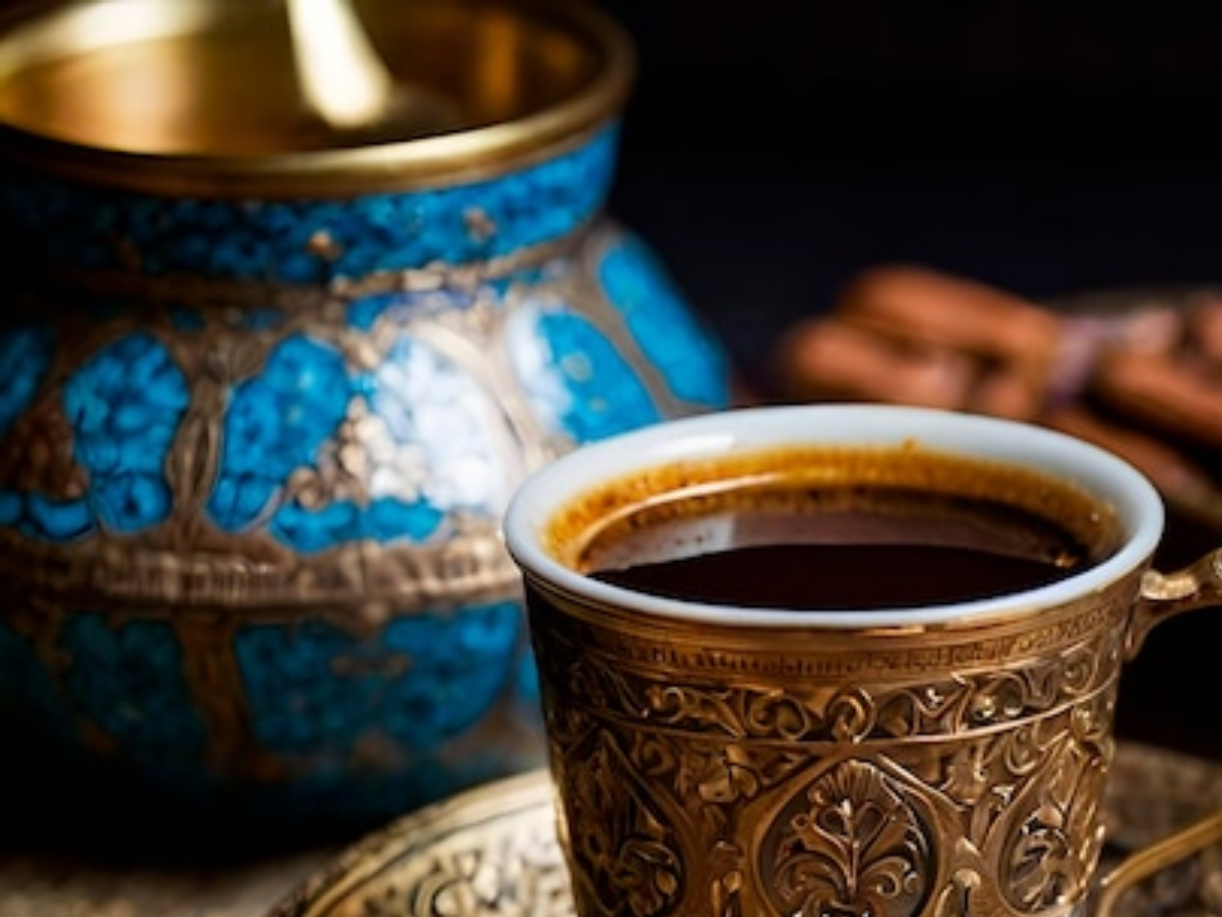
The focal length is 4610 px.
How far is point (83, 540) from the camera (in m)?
0.494
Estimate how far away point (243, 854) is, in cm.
52.2
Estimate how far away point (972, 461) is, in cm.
45.8
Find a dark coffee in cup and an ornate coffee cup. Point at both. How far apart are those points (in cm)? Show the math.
Dark coffee in cup: pixel (845, 531), depth ≈ 45.1 cm
Ornate coffee cup: pixel (857, 752), depth ≈ 42.3 cm
Difference in the image plane ≈ 2.1 cm
Depth difference = 45.1 − 42.3 = 2.8 cm
Distance = √(difference in the image plane² + depth difference²) = √(2.1² + 2.8²) = 3.5 cm
